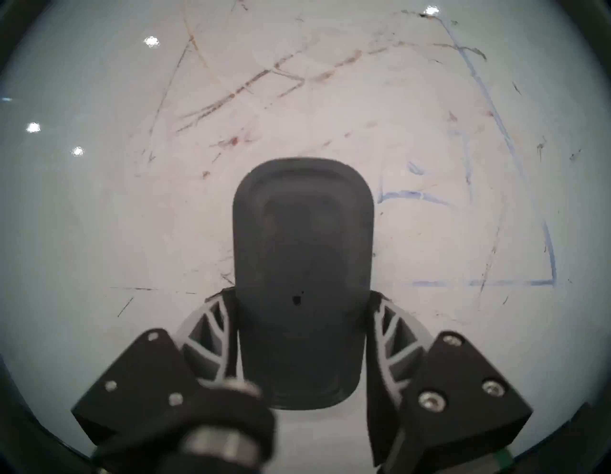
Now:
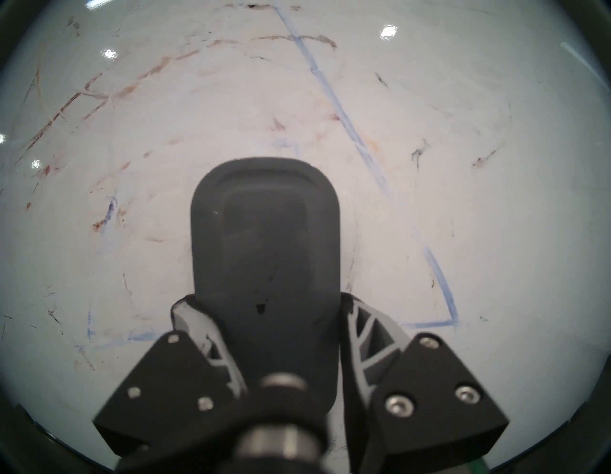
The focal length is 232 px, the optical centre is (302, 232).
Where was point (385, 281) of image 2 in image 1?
[517, 246]
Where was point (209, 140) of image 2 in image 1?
[400, 125]
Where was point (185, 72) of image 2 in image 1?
[377, 66]
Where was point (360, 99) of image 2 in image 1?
[505, 101]
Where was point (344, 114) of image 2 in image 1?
[496, 112]
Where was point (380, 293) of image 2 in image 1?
[513, 256]
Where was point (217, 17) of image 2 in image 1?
[396, 20]
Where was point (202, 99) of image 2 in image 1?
[393, 91]
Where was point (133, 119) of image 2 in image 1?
[333, 102]
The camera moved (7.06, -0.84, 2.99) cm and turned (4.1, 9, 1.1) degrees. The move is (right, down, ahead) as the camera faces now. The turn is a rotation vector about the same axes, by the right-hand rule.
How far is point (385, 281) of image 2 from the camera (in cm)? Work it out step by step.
Same point in image 1: (517, 246)
Lens distortion: too large to triangulate
Estimated depth ≈ 11.2 cm
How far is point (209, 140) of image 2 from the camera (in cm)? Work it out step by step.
Same point in image 1: (400, 125)
Lens distortion: small
With the camera's turn undone = (400, 125) rotated by (-4.1, -9, -1.1) degrees = (356, 148)
Disparity in x = 356 − 209 = 147 px
Pixels from centre = 356 − 302 = 54 px
Depth = (focal length × move right − pixels from centre × move ahead) ÷ disparity = (232 × 7.06 − 54 × 2.99) ÷ 147 = (1637.92 − 161.46) ÷ 147 = 1476.46 ÷ 147 = 10.0 cm
